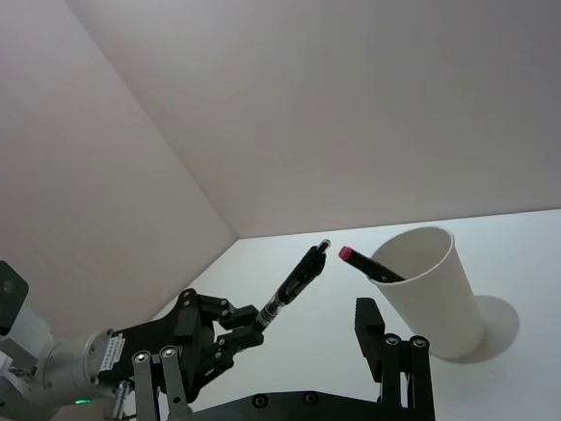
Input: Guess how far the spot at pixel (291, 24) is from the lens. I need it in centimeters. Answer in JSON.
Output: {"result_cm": 54.5}
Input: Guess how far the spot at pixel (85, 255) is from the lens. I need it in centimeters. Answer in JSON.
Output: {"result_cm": 79.8}
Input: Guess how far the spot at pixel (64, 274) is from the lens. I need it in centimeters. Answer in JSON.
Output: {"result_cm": 76.8}
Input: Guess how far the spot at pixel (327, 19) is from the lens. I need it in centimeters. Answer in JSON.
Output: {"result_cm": 50.7}
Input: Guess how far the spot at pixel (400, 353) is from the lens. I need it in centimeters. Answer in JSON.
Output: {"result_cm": 15.3}
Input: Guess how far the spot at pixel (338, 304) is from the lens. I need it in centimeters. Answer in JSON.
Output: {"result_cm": 55.9}
